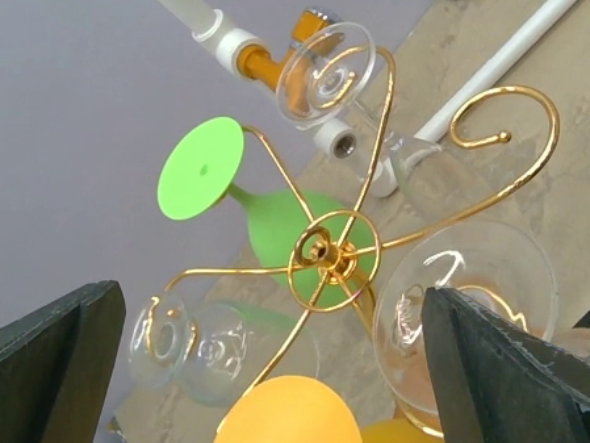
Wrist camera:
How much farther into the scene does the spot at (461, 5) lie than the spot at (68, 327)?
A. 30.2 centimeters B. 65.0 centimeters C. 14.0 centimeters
B
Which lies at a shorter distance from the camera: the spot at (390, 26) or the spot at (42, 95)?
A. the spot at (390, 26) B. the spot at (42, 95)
B
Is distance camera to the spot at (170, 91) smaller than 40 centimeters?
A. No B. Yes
A
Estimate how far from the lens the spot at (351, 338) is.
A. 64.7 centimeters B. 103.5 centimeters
A
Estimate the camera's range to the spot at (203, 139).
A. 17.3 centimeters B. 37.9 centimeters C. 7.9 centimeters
B
